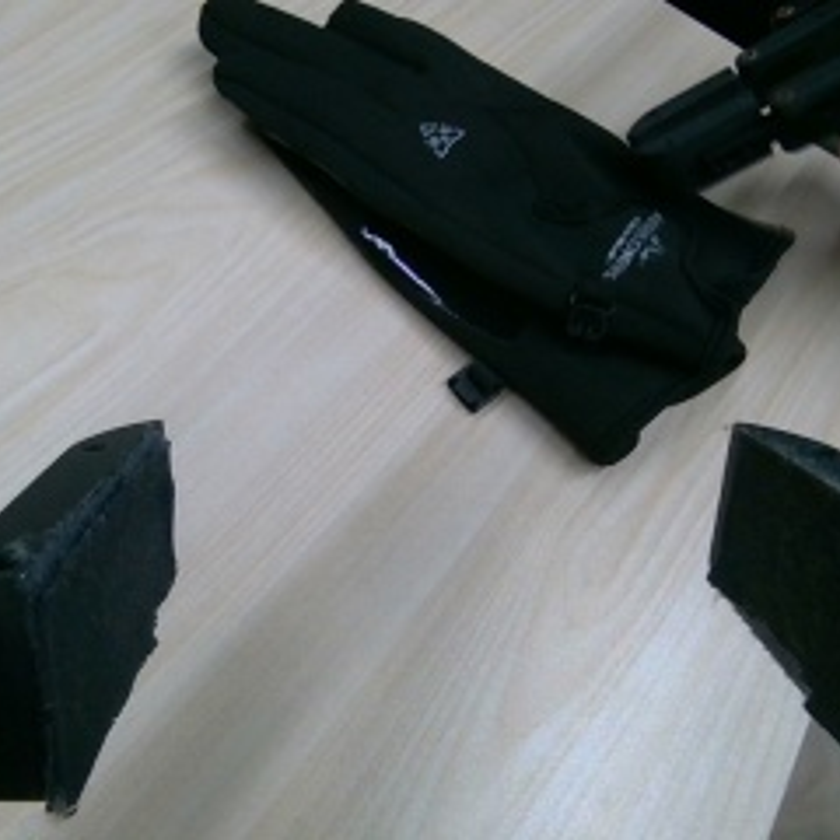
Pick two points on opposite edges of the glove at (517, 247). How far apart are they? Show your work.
True size ~ 20.5 cm
Endpoints: (216, 72), (727, 369)
Apparent size = sqrt((727 - 216)**2 + (369 - 72)**2) = 591 px
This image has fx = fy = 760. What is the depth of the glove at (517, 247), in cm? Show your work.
Depth = focal length * true size / apparent size = 760 * 20.5 / 591 = 26.4 cm
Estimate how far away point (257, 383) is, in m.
0.23
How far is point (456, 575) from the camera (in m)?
0.21
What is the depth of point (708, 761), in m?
0.20
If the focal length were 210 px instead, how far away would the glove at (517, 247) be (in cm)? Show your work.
Depth = focal length * true size / apparent size = 210 * 20.5 / 591 = 7.3 cm
